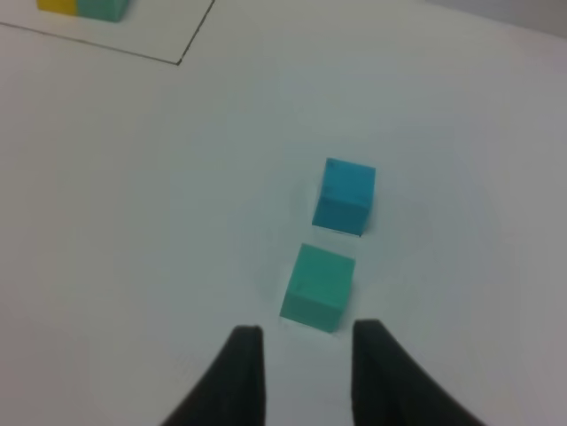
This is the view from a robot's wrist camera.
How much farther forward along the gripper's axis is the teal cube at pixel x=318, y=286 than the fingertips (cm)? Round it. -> 21 cm
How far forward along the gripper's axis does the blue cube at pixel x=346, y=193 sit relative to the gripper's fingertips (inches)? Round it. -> 11 in
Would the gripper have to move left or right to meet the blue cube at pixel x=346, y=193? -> right
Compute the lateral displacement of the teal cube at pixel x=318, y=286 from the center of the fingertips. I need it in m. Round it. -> 0.02 m to the right
